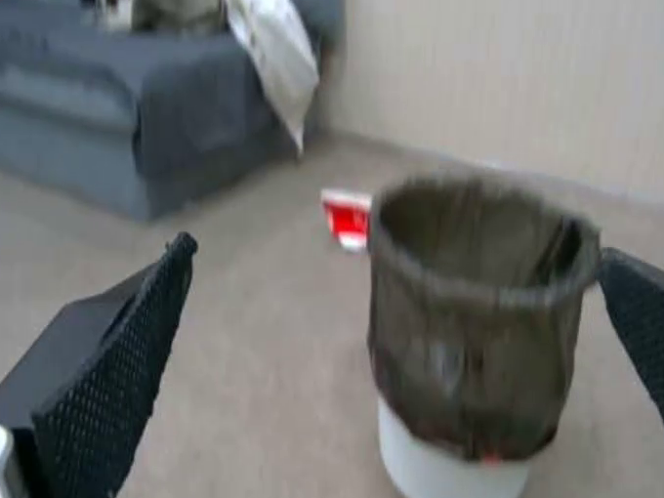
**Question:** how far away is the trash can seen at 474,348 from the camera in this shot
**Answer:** 43.9 cm.

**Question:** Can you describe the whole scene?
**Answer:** A white bin lined with a dark, see-through bag stands on a beige floor, with a small red and white item lying behind it. In the background there is a low piece of furniture covered in bluish-grey fabric, with some pale material hanging over its edge, next to a light wall. Dark gripper fingers reach in from the left and right edges.

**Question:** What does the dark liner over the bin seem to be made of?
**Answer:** It seems to be made of thin, see-through plastic.

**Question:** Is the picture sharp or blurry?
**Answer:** The picture is blurry, with soft edges throughout.

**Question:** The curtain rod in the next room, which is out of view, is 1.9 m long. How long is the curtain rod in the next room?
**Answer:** 1.9 m

